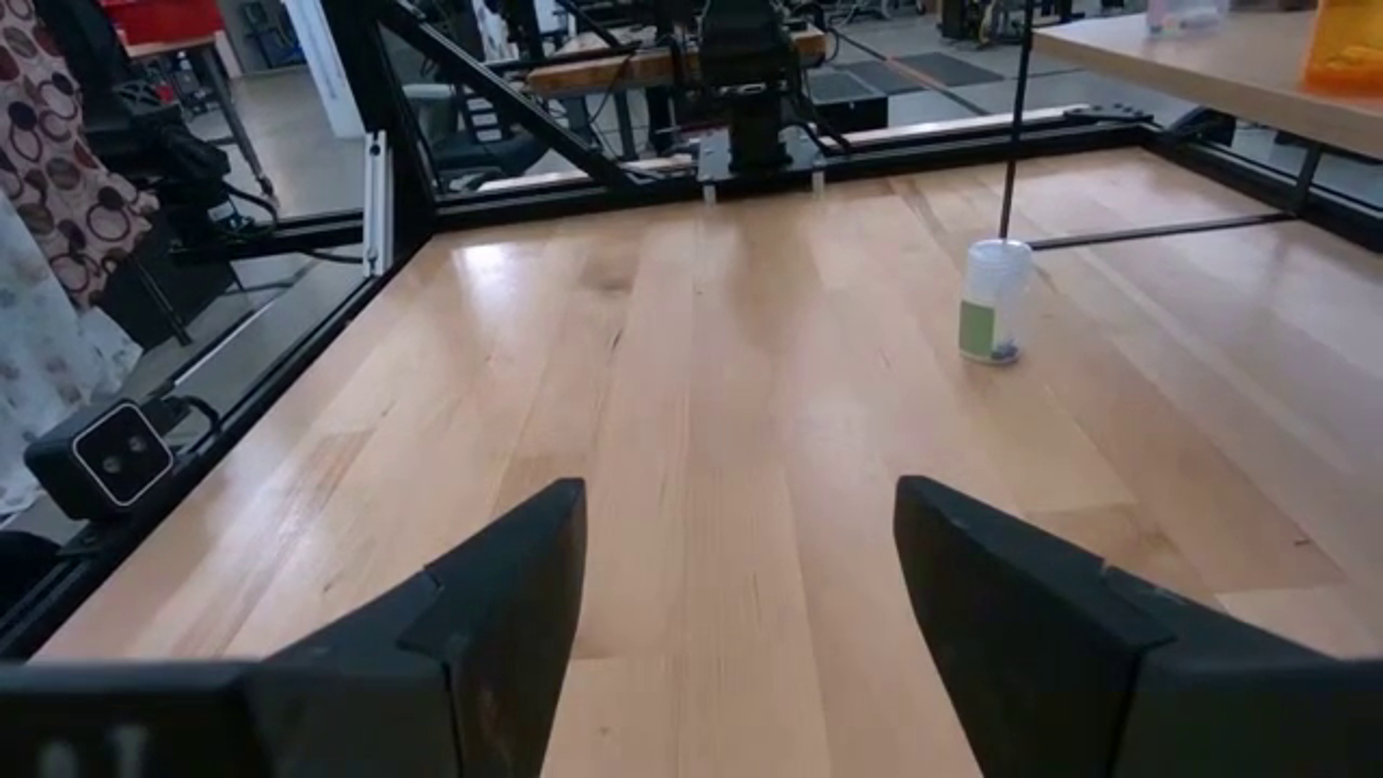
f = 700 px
Considering the gripper fingers open to 1.9 inches, is the white bottle at pixel (x=1001, y=258) narrow enough to fit between them? True or false?
true
Keeping the camera still, which direction would the white bottle at pixel (x=1001, y=258) have to move to be centred left-to-right in the image? Answer left or right.
left
Toward the white bottle at pixel (x=1001, y=258): does the orange bottle at pixel (x=1336, y=57) go closer to the camera or farther from the camera?
farther
Which horizontal direction in the frame leads the white bottle at pixel (x=1001, y=258) to the orange bottle at pixel (x=1336, y=57)?
right
